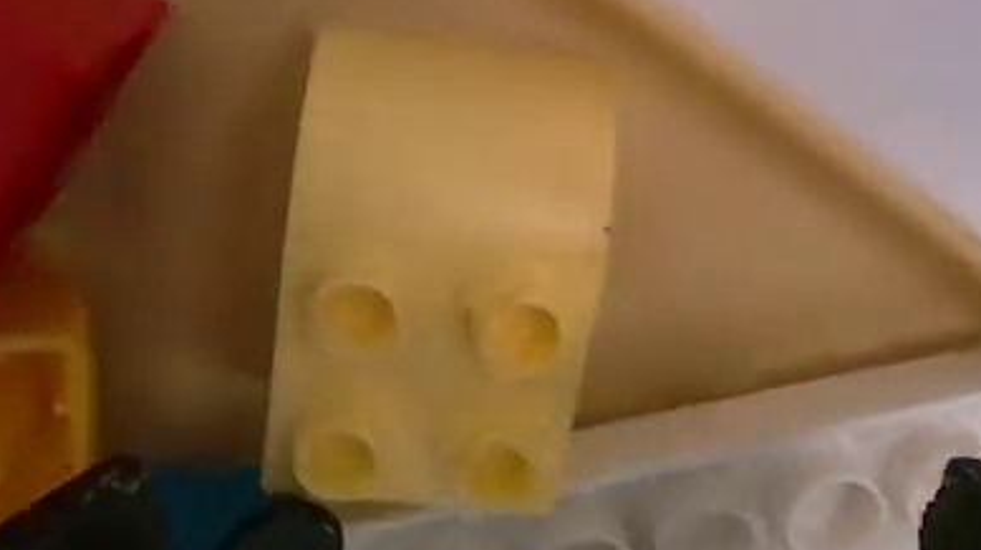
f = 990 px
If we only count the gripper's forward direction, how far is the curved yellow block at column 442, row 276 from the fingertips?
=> 1.2 cm
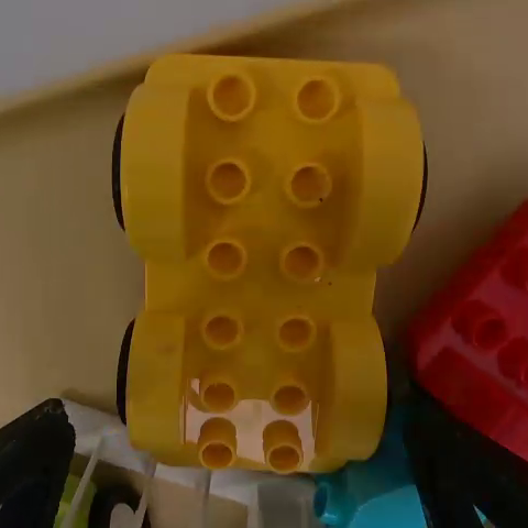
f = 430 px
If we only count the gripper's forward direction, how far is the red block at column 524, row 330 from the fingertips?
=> 1.2 cm
